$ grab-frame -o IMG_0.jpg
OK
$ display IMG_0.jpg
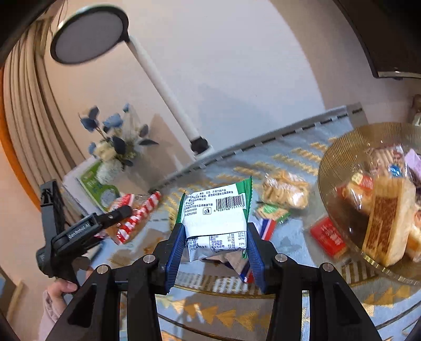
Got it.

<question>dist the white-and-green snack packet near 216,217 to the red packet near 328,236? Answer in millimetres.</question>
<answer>~143 mm.</answer>
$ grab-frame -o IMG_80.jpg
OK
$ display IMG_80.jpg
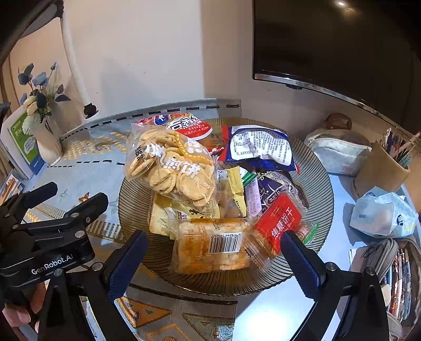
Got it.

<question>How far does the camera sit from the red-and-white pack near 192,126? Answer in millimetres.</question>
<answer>~201 mm.</answer>
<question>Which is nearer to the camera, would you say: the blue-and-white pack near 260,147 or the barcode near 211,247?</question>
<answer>The barcode.</answer>
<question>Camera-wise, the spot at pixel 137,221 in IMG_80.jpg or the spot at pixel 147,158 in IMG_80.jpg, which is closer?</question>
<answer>The spot at pixel 147,158 in IMG_80.jpg.</answer>
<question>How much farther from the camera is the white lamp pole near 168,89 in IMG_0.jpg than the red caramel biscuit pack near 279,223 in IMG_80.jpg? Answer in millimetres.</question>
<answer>125 mm.</answer>
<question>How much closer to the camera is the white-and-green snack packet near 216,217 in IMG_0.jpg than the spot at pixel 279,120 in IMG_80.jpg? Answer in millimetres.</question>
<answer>209 mm.</answer>
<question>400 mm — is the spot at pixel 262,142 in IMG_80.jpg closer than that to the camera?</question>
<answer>Yes.</answer>
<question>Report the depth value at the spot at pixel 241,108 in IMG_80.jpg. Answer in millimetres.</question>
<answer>~294 mm.</answer>
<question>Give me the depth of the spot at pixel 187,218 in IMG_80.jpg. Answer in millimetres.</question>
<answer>~152 mm.</answer>
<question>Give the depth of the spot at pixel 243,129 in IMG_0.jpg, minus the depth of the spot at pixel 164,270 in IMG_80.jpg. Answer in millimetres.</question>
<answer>212 mm.</answer>
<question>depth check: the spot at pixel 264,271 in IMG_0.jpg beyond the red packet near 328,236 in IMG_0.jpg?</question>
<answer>No.</answer>
